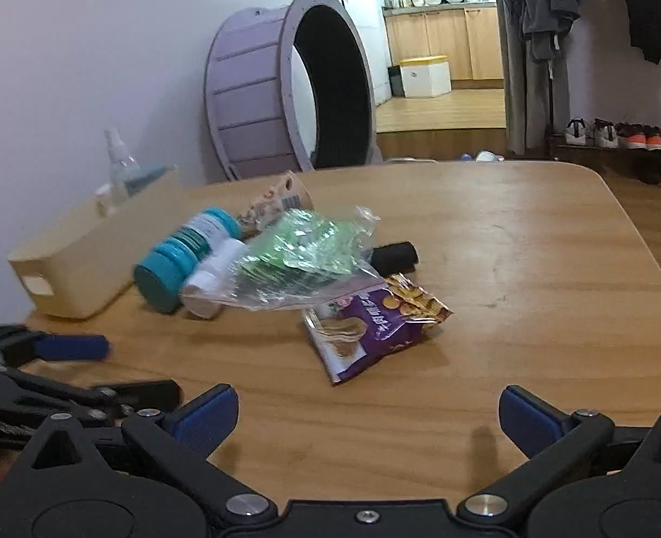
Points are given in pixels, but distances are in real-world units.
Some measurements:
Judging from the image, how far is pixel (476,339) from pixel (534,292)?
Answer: 5.6 centimetres
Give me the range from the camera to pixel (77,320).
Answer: 32.1 centimetres
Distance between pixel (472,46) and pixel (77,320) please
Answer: 350.3 centimetres
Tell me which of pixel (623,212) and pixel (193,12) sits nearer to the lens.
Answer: pixel (623,212)
